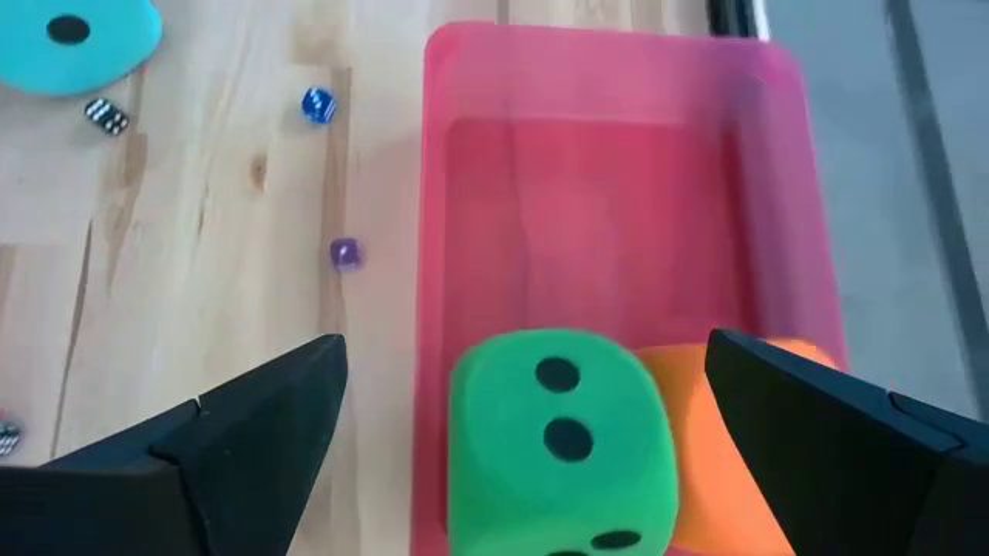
Lining up with the bright green die at pixel column 561, row 437 — what's the left/right and up/down move for the gripper?
A: right 13 millimeters, up 59 millimeters
B: right 13 millimeters, down 59 millimeters
B
Gripper frame: the teal die at pixel column 78, row 44's up/down offset from the tool axis?
A: up 76 millimeters
B: down 76 millimeters
A
How much approach distance remains between the fingertips and the pink tray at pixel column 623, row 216?
A: 586 millimeters
B: 190 millimeters
C: 334 millimeters
B
How far across, left or right, is the pink tray from the jaws?
A: left 65 millimeters
B: right 65 millimeters
B
How deep is the bright green die at pixel column 561, row 437 relative to the fingertips, in the gripper's pointing direction?
A: 25 millimeters
B: 50 millimeters
C: 98 millimeters
B
Teleop check — nudging the hand 70 millimeters forward, would it still be short of the teal die at pixel column 78, row 44?
A: Yes
B: No
A
Does the end effector have to travel left to line up with the teal die at pixel column 78, row 44?
A: Yes
B: No
A
